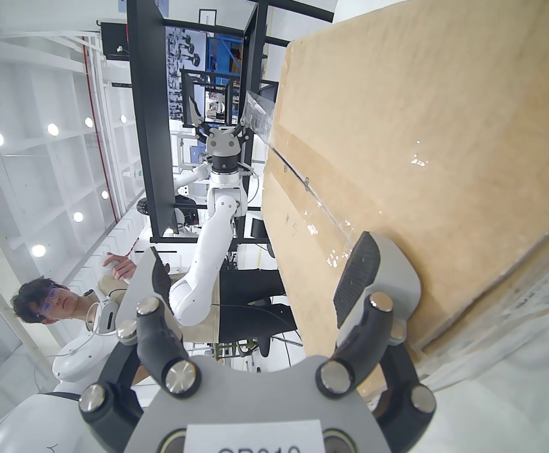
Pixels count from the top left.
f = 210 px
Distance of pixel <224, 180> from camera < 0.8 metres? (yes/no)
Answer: Yes
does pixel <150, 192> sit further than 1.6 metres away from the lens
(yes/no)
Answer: No
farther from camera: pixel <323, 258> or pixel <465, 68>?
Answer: Pixel <323, 258>
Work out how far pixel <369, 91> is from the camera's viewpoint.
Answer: 0.114 metres
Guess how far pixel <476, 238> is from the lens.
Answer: 0.065 metres
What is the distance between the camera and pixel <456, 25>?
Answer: 0.074 metres
